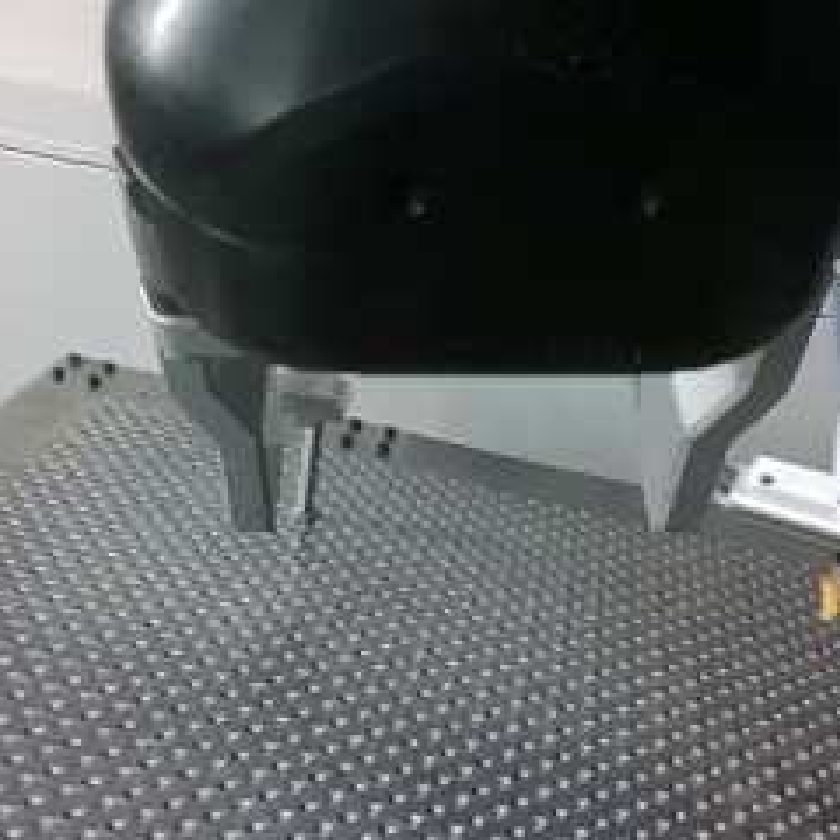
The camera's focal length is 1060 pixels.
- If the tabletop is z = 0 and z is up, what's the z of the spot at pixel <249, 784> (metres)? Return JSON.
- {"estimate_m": 0.000}
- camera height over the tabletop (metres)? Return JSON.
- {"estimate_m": 0.396}
